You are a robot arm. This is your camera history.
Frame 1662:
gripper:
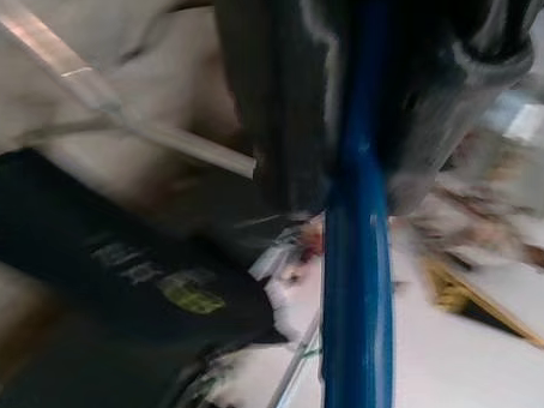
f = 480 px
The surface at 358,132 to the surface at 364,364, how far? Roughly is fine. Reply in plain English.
About 0.03 m, straight-line.
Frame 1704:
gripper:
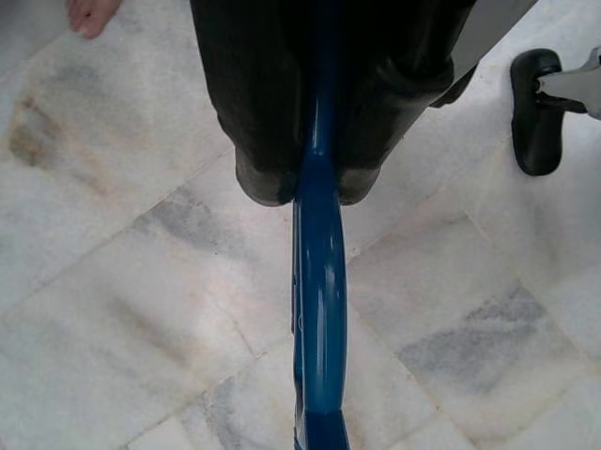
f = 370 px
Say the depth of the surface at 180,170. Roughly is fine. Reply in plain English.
The depth is 0.64 m.
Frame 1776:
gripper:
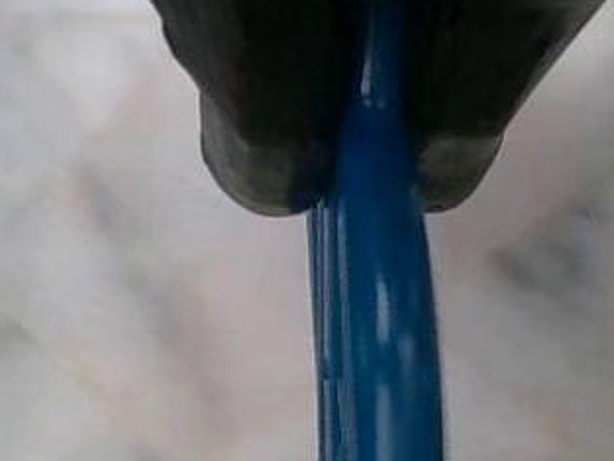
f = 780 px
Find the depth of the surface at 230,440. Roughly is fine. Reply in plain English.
About 0.60 m from the camera.
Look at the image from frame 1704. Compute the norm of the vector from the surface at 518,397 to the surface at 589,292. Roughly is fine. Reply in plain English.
Roughly 0.22 m.
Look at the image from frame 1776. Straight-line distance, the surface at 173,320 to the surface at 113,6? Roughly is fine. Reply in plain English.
That's roughly 0.24 m.
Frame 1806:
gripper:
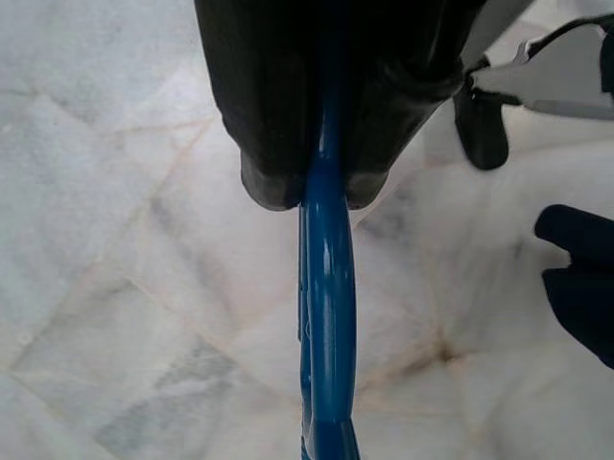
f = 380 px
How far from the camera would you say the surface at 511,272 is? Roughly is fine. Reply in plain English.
Around 0.61 m.
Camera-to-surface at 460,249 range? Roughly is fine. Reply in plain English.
Its depth is about 0.61 m.
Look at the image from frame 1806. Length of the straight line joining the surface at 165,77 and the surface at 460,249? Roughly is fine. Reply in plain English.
My estimate is 0.55 m.
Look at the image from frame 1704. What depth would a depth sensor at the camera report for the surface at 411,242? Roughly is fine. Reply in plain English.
Estimated at 0.63 m.
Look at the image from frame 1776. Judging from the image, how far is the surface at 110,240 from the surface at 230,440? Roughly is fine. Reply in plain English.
I get 0.18 m.
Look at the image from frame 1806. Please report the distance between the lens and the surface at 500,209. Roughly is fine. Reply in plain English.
Roughly 0.61 m from the viewpoint.
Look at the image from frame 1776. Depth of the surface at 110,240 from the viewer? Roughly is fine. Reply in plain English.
The camera is 0.61 m from the surface at 110,240.
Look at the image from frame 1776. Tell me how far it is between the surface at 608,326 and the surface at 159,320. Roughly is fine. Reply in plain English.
About 0.35 m apart.
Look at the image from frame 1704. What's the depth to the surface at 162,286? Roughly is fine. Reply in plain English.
Close to 0.66 m.
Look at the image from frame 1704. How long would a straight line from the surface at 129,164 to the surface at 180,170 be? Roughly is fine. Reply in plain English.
0.09 m or so.
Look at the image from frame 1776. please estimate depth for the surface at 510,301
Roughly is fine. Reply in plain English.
Estimated at 0.59 m.
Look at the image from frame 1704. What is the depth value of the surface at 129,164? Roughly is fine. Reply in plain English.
The depth is 0.64 m.
